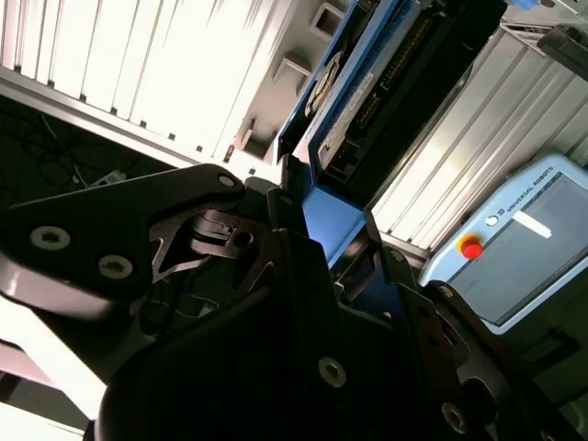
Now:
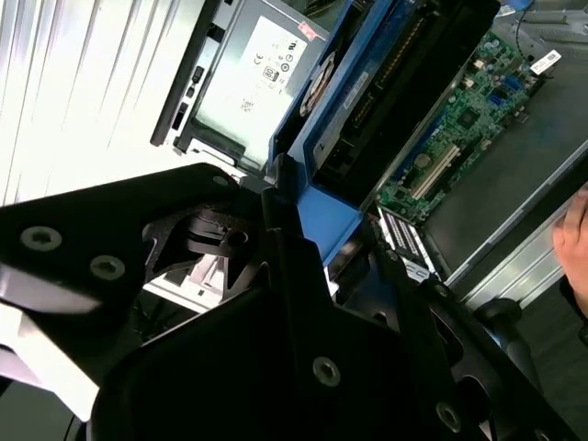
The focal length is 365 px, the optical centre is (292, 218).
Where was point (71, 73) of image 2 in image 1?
out of view
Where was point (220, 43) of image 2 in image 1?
out of view
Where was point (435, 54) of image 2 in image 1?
moved
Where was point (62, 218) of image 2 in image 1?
on the gripper
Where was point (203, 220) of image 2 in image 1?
moved
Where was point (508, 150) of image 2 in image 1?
out of view
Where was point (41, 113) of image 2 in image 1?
out of view
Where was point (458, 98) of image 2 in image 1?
out of view
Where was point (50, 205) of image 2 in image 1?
on the gripper
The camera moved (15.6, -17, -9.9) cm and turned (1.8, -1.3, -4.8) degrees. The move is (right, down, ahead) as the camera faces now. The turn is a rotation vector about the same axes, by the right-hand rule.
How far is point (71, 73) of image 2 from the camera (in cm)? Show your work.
Match in image 1: out of view, so can't triangulate
Depth ≈ 46.5 cm
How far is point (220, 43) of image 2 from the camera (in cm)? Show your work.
Match in image 1: out of view, so can't triangulate
Depth ≈ 28.8 cm
